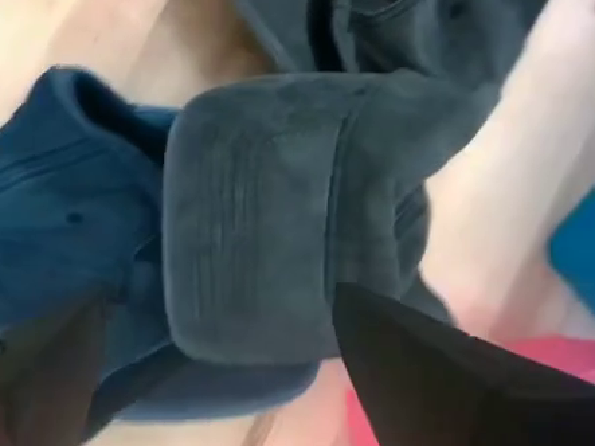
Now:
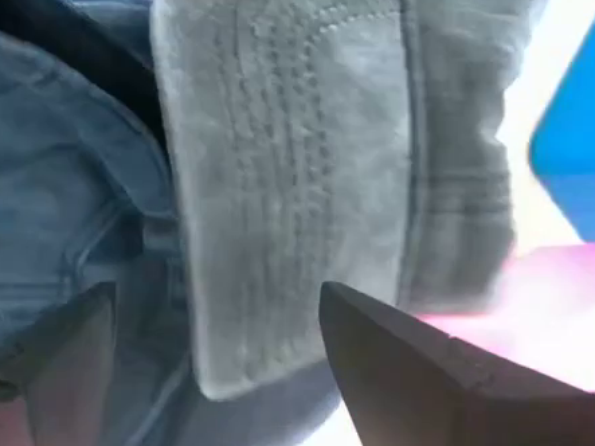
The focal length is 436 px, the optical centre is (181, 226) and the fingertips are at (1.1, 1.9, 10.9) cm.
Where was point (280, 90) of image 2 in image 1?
[234, 170]
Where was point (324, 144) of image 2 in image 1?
[257, 202]
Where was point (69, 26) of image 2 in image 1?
[135, 125]
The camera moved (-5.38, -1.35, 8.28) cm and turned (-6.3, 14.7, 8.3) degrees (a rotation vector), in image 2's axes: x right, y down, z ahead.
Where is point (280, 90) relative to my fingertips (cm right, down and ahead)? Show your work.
In image 1: (234, 170)
Lens distortion: small
With the camera's turn undone = (234, 170) rotated by (6.3, -14.7, -8.3) degrees = (109, 121)
Parallax in x = 109 - 280 = -171 px
Pixels from centre = 109 - 181 = -72 px
Depth = (focal length · move right - pixels from centre · move ahead) / parallax = (436 · (-5.38) - (-72) · 8.28) / (-171) = (-2345.68 - (-596.16)) / (-171) = -1749.52 / (-171) = 10.2 cm
Right of the camera = (x - centre x) · depth / focal length = (280 - 181) · 10.2 / 436 = 2.3 cm
Down from the camera = (y - centre y) · depth / focal length = (90 - 226) · 10.2 / 436 = -3.2 cm
From the fingertips = (right, down, depth) - fingertips = (2.3, -3.2, 10.2) - (1.1, 1.9, 10.9) = (1.2, -5.1, -0.7) cm
Would closing now pinch that exact spot? no
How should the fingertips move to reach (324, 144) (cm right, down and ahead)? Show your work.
In image 1: (257, 202)
Lens distortion: small
With the camera's turn undone = (257, 202) rotated by (6.3, -14.7, -8.3) degrees = (137, 151)
Parallax in x = 137 - 324 = -187 px
Pixels from centre = 137 - 181 = -44 px
Depth = (focal length · move right - pixels from centre · move ahead) / parallax = (436 · (-5.38) - (-44) · 8.28) / (-187) = (-2345.68 - (-364.32)) / (-187) = -1981.36 / (-187) = 10.6 cm
Right of the camera = (x - centre x) · depth / focal length = (324 - 181) · 10.6 / 436 = 3.5 cm
Down from the camera = (y - centre y) · depth / focal length = (144 - 226) · 10.6 / 436 = -2.0 cm
From the fingertips = (right, down, depth) - fingertips = (3.5, -2.0, 10.6) - (1.1, 1.9, 10.9) = (2.4, -3.9, -0.3) cm
Would closing now pinch that exact spot? no
